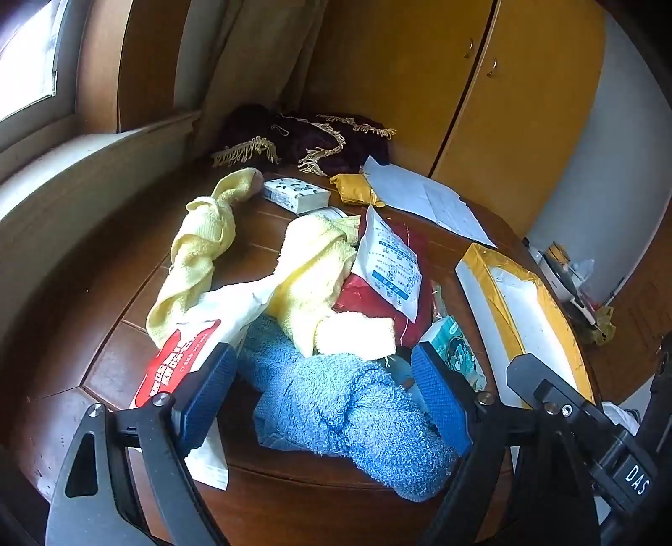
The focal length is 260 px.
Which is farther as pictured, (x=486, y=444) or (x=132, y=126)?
(x=132, y=126)

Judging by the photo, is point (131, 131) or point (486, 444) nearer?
point (486, 444)

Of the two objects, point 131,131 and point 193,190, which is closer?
point 131,131

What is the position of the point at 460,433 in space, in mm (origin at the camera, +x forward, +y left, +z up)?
(60, -42, -48)

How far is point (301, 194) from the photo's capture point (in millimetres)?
283

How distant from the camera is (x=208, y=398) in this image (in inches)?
3.19

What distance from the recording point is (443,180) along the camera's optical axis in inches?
25.31

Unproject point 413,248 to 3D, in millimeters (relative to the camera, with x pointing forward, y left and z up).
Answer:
(252, -92, 28)

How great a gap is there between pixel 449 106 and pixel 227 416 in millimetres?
751

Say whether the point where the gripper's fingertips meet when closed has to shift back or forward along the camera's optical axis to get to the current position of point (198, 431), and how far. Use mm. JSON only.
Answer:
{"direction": "back", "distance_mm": 61}

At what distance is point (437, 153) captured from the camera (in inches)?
23.79

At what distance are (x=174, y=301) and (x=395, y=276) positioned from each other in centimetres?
16.1

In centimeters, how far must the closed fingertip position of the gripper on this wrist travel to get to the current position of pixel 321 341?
1.7

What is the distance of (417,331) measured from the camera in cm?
18.3

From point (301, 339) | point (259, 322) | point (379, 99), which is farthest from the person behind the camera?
point (379, 99)

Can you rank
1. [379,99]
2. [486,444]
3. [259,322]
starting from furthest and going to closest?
[379,99] → [259,322] → [486,444]

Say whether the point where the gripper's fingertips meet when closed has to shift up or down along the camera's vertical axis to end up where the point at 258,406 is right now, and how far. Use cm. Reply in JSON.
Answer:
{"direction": "down", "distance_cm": 3.7}

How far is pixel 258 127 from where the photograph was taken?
1.167ft

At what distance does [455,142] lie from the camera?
0.56 m

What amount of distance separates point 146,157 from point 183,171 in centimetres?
9.2

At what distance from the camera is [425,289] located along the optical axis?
210 millimetres

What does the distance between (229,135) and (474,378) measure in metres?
0.45

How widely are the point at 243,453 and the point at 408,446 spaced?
3.69 inches

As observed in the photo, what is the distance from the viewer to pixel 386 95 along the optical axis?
52.7cm

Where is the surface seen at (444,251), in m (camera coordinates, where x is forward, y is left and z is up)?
(0.358, -0.182, 0.036)

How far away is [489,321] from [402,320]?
12.6 cm

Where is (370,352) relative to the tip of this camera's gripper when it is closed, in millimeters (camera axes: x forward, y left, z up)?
(-5, -24, -4)
